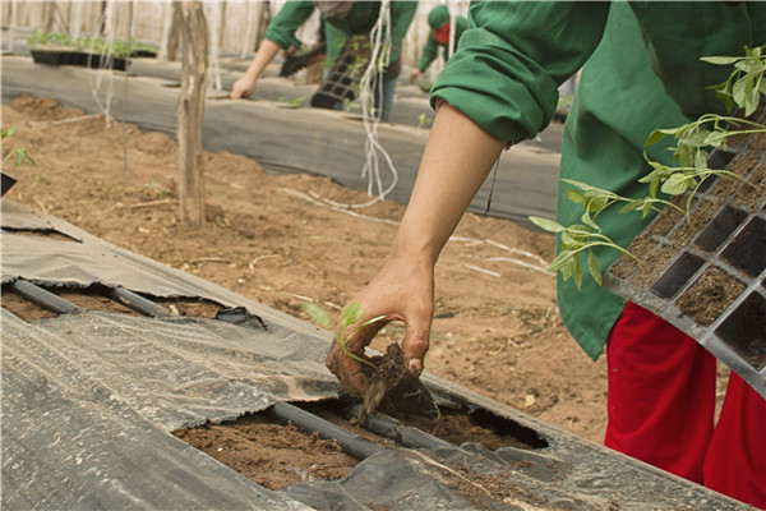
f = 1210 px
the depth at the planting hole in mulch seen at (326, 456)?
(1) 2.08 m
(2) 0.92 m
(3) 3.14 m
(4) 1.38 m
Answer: (4) 1.38 m
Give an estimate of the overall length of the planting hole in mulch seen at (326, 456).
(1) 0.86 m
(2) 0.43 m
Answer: (2) 0.43 m
